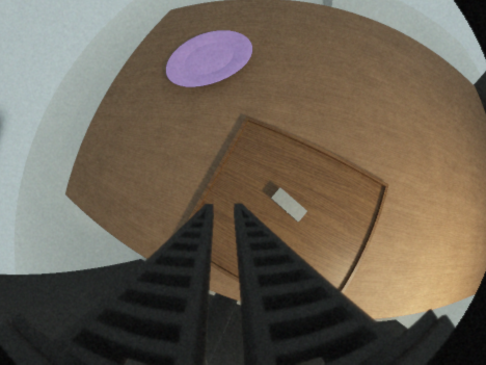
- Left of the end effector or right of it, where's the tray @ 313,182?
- right
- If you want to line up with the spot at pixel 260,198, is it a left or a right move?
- right
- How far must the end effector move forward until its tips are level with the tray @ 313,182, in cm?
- around 16.2 cm
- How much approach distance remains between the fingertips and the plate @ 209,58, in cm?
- around 38.6 cm
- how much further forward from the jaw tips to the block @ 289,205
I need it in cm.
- around 14.0 cm
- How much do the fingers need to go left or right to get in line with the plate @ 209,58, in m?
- left by 0.036 m
